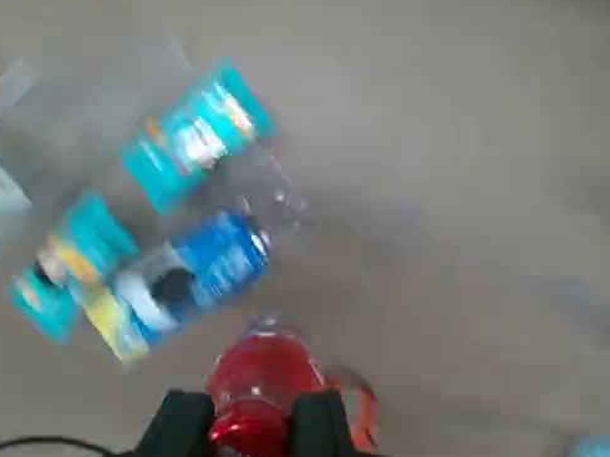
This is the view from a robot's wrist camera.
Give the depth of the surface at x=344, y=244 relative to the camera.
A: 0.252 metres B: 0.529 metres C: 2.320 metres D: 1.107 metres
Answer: B
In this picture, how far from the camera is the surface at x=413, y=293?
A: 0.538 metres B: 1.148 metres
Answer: A
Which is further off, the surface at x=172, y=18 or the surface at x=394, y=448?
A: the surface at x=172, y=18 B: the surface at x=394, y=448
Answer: B
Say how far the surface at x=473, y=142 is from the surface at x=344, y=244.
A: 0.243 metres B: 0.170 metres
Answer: B
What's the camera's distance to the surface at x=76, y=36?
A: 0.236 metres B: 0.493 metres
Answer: B
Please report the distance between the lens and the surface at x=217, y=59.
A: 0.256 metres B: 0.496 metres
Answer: B
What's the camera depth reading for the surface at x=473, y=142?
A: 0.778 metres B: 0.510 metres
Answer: B
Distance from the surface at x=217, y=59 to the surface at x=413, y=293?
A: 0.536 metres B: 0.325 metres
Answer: B
